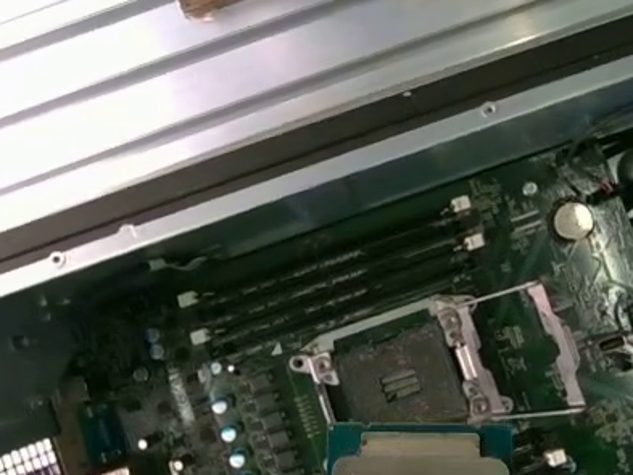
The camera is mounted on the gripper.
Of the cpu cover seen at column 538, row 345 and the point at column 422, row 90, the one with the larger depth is the cpu cover seen at column 538, row 345.
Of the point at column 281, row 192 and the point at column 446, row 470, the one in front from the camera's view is the point at column 446, row 470.
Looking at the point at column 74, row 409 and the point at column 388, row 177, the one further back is the point at column 74, row 409.
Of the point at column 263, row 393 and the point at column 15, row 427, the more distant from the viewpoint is the point at column 263, row 393.
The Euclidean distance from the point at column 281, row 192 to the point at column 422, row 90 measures 5.2cm.
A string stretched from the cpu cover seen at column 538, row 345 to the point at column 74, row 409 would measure 24.1cm.
